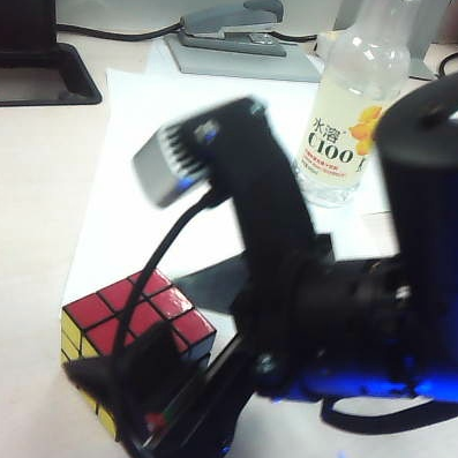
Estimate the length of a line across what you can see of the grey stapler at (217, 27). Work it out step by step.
True size: about 11.2 cm
Opposite edges: (181, 27), (272, 27)
Size in the image = 272 - 181 = 91 px
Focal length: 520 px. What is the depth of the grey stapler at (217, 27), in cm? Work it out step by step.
Distance from the camera = focal length * true size / size in the image = 520 * 11.2 / 91 = 64.0 cm
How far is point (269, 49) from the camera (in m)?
0.655
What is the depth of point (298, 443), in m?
0.310
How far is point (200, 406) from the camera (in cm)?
20.0
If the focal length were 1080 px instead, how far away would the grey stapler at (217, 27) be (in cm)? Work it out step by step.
Distance from the camera = focal length * true size / size in the image = 1080 * 11.2 / 91 = 132.9 cm
